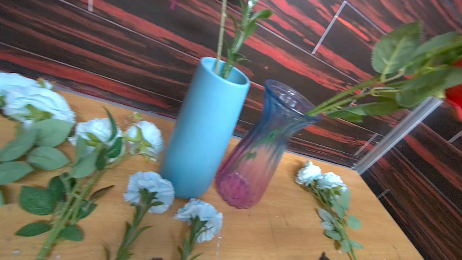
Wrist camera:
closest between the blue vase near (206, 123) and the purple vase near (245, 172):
The blue vase
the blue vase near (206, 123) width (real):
8.2 cm
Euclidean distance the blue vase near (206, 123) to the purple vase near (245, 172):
12.2 cm
